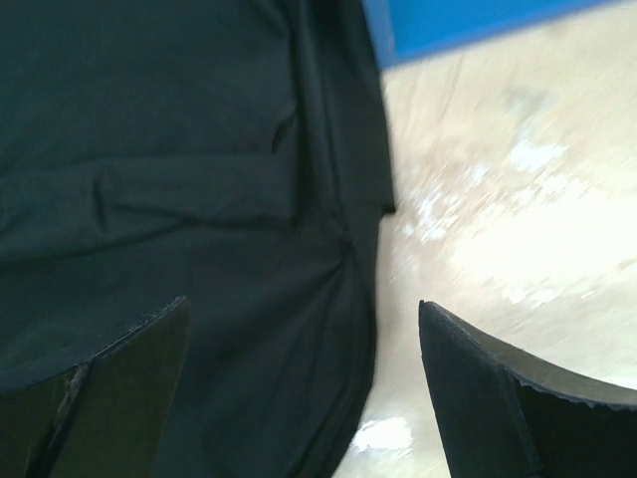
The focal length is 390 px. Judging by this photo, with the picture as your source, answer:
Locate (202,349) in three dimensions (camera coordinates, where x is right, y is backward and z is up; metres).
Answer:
(-0.083, -0.262, -0.072)

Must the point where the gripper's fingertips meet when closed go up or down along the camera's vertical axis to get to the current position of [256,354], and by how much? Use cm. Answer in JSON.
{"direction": "down", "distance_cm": 5.2}

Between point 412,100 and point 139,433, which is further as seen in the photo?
point 412,100

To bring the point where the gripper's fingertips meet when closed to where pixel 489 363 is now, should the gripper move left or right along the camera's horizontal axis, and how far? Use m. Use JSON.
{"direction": "right", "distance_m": 0.045}

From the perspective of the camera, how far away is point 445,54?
0.287 meters

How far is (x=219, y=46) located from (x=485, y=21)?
7.54 inches

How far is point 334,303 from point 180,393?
0.402ft

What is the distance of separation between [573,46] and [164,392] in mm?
319

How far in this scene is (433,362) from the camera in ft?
0.411

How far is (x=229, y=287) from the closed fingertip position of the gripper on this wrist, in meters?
0.132

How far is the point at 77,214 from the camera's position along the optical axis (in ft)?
0.848

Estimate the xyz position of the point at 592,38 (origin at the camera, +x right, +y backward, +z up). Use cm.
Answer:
(18.2, -26.0, 13.8)

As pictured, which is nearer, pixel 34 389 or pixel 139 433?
pixel 34 389

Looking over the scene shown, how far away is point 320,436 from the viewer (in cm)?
25.8

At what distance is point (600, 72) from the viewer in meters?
0.257

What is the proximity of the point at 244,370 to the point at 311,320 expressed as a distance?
57 millimetres

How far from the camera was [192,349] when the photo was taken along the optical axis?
0.262 metres

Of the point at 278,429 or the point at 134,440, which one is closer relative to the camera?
the point at 134,440

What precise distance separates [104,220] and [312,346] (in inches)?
6.52

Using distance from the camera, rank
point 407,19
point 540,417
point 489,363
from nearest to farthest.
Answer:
1. point 540,417
2. point 489,363
3. point 407,19

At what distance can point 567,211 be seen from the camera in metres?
0.251

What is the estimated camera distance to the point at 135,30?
291mm

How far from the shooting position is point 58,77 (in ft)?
0.988

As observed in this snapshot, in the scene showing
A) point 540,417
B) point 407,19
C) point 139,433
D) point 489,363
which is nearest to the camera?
point 540,417

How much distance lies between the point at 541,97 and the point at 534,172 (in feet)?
0.177

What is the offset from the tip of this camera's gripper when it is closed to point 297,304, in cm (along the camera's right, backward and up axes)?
(-1.1, -12.0, -1.8)

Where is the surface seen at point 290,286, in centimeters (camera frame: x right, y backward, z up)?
(-2.4, -26.9, -3.0)
